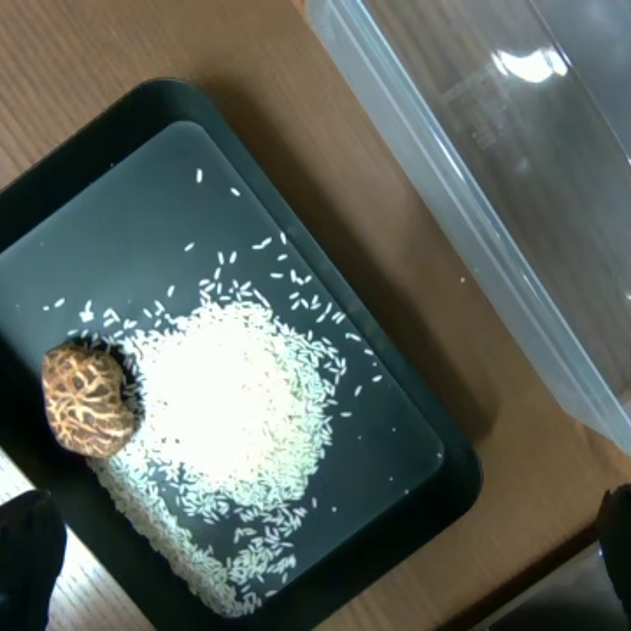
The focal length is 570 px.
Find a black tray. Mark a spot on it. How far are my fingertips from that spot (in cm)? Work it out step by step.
Where the fingertips would meet: at (328, 518), depth ≈ 9.5 cm
Black tray: at (16, 260), depth ≈ 31.2 cm
Forward = object depth − fingertip depth = 31.2 − 9.5 = 21.7 cm
Right of the fingertips ≈ -17.4 cm
Down from the fingertips ≈ -6.5 cm
Distance = √(forward² + right² + down²) = √(21.7² + (-17.4)² + (-6.5)²) = 28.6 cm
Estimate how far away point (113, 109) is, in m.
0.28
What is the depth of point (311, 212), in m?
0.32
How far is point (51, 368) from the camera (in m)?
0.30
